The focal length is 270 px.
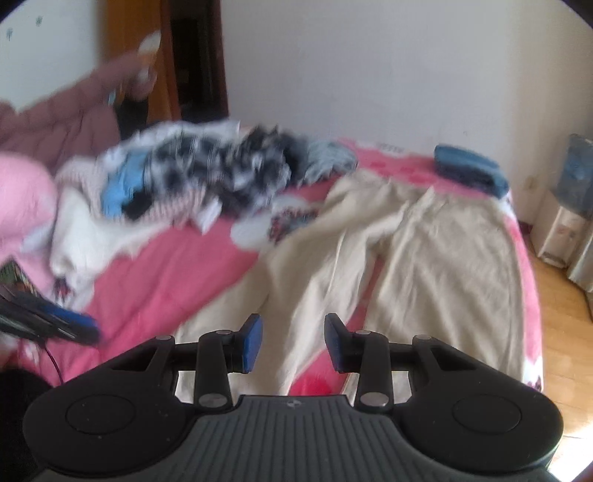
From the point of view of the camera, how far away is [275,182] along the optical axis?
1.591ft

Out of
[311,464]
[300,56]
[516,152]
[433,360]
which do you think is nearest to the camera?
[311,464]

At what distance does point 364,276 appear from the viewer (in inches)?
14.72

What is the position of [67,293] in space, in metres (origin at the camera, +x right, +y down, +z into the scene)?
(-0.415, 0.064, 0.376)

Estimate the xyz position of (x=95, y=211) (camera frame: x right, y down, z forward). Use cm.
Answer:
(-34.7, -8.1, 38.8)

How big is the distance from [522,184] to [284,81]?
1.577 m

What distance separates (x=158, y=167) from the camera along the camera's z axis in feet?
1.381

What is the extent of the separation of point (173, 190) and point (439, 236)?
0.463m

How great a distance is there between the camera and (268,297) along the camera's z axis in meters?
0.368

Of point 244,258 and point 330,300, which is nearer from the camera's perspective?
point 330,300

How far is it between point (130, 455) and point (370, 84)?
166.2cm

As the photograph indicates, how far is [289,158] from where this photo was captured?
533mm

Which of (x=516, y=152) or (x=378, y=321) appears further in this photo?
(x=516, y=152)

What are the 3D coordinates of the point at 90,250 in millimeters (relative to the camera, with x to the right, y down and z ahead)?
(-328, -12, 359)

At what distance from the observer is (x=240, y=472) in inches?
1.44

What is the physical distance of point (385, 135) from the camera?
142.3cm

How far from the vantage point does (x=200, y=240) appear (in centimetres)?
47.1

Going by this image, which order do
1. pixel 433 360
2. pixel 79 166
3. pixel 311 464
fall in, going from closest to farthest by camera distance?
pixel 311 464 < pixel 433 360 < pixel 79 166

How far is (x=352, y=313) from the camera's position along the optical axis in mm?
337

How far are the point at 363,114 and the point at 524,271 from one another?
52.91 inches

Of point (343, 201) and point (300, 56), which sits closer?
point (343, 201)

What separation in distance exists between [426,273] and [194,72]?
2.436 meters

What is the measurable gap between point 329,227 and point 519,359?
1.196ft
